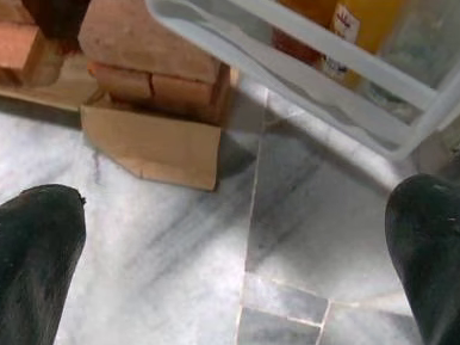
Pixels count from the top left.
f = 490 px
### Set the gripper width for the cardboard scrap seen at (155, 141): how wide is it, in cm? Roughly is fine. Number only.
11

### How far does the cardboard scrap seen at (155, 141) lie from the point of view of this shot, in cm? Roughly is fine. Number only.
79

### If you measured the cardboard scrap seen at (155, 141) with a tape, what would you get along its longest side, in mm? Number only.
240

